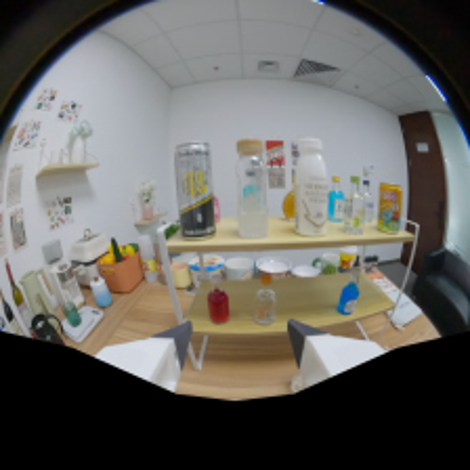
Between the white bottle seen at x=311, y=187 and the orange basket, the lens is nearest to the white bottle.
From where the picture was taken, the small red bottle seen at x=219, y=305 is about 12.1 inches away.
From the camera's viewpoint, the closer of the blue bottle seen at x=347, y=296 and the dark can is the dark can.
